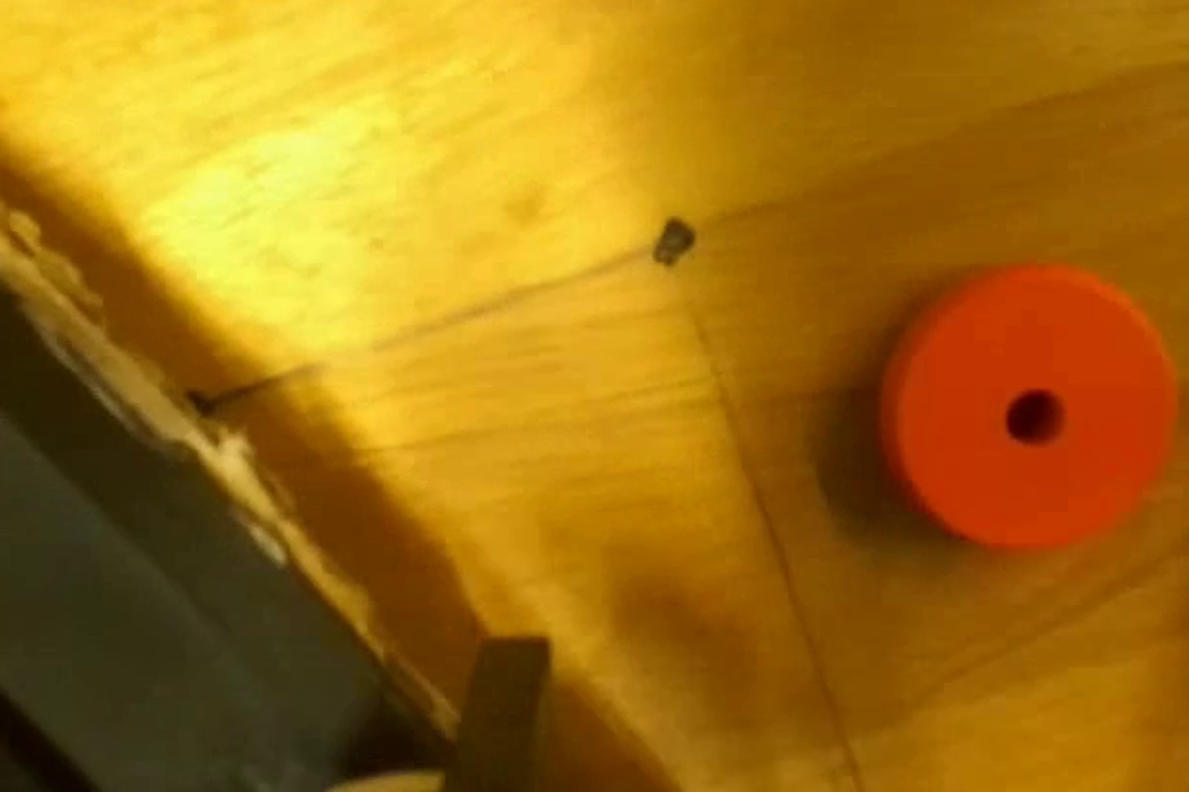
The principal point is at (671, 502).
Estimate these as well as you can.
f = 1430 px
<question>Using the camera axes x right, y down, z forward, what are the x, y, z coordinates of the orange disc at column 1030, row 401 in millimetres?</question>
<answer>(46, -13, 181)</answer>
